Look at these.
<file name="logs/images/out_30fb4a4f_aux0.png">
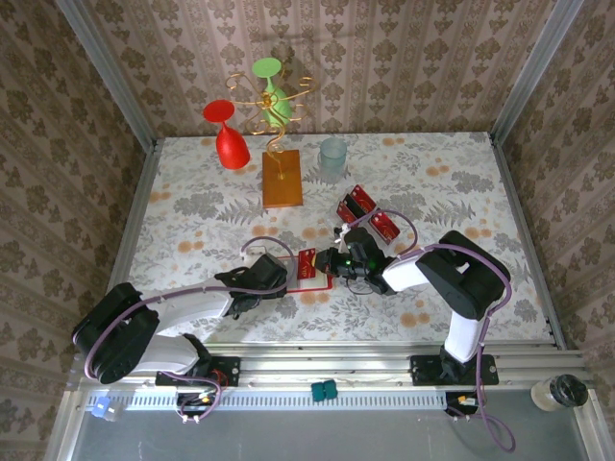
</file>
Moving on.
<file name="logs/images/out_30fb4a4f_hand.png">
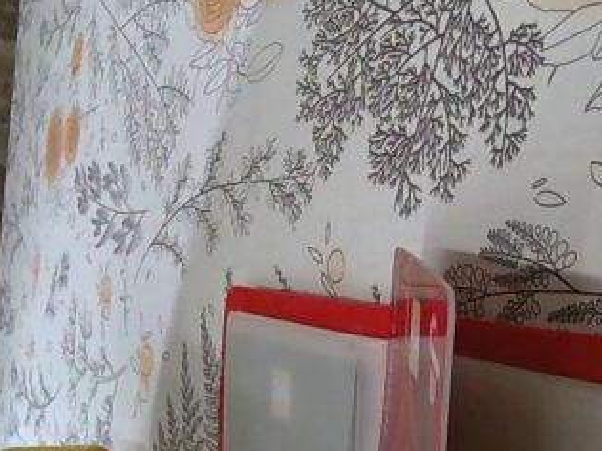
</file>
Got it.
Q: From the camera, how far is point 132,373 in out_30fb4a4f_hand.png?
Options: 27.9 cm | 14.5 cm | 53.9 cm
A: 27.9 cm
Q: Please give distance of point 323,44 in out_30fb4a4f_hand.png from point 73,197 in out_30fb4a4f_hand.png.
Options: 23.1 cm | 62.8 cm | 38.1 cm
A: 23.1 cm
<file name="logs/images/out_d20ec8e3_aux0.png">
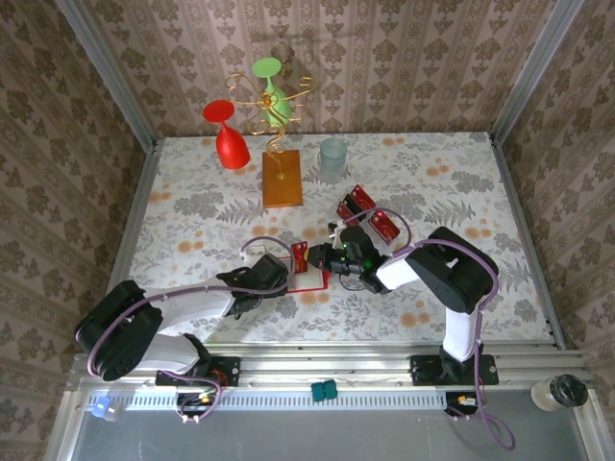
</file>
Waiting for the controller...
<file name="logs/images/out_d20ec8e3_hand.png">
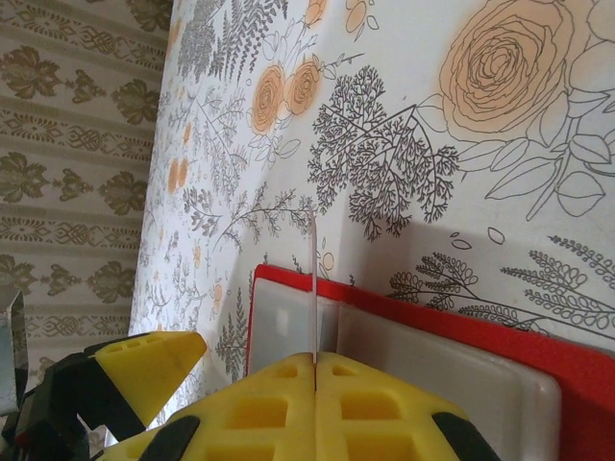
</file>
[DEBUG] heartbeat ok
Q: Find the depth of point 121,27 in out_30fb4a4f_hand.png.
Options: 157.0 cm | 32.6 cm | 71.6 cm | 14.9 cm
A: 32.6 cm
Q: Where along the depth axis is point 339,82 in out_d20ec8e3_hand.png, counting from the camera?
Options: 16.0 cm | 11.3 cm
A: 16.0 cm
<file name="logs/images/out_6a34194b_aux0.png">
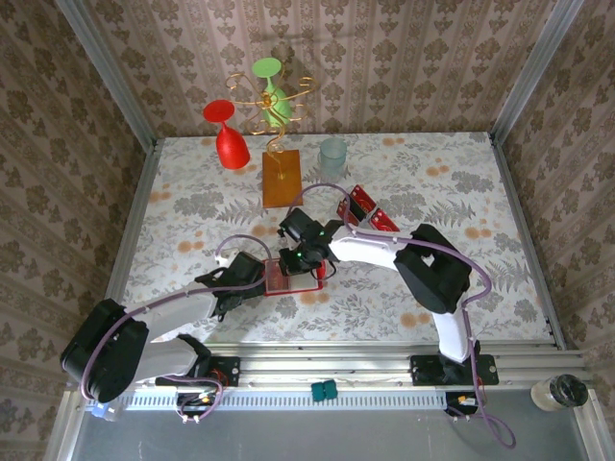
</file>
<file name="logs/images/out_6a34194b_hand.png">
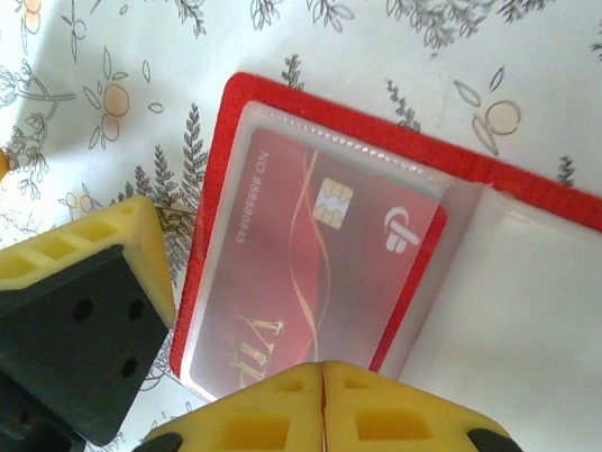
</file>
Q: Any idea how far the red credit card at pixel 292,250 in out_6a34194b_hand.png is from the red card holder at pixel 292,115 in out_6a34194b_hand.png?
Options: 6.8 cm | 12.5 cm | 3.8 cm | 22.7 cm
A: 3.8 cm
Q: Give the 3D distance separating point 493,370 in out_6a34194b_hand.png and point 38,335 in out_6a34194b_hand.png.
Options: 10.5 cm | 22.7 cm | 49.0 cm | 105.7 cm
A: 10.5 cm
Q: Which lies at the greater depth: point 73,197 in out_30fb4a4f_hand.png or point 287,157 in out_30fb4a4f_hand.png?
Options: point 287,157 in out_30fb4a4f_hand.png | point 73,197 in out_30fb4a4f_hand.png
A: point 73,197 in out_30fb4a4f_hand.png
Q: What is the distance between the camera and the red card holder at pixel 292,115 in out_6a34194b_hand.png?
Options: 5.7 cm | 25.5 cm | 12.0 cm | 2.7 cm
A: 12.0 cm
